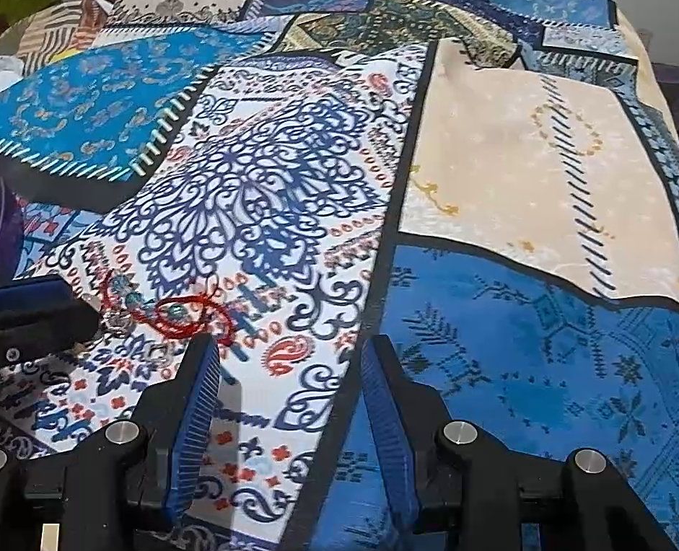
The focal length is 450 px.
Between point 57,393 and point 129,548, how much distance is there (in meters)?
0.099

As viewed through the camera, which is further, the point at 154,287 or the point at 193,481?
the point at 154,287

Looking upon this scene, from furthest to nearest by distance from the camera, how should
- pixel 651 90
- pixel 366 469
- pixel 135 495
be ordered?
pixel 651 90 → pixel 366 469 → pixel 135 495

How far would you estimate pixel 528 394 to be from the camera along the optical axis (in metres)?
0.136

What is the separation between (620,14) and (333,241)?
26.30 inches

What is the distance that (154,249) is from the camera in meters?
0.171

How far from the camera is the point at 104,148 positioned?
0.273m

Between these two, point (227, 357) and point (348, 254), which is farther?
point (348, 254)

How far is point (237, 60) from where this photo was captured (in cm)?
31.6

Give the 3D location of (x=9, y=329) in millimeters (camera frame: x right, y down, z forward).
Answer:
(-106, 20, 115)

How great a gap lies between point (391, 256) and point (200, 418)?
3.87 inches

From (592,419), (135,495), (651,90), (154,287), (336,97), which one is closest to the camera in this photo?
(135,495)

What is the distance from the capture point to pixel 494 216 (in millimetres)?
201

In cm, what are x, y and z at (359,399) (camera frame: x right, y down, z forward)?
(0.6, 3.7, 12.9)

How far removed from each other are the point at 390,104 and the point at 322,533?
0.211m

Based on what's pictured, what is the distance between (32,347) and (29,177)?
0.681 ft

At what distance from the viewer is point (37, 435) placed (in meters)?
0.114

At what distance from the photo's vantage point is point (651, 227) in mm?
204

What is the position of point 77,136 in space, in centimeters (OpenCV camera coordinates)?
(-19.6, -10.3, 28.3)

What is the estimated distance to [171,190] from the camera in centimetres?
18.6

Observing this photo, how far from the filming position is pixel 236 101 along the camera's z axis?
0.293 metres

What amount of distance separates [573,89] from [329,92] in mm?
213

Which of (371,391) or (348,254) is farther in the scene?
(348,254)
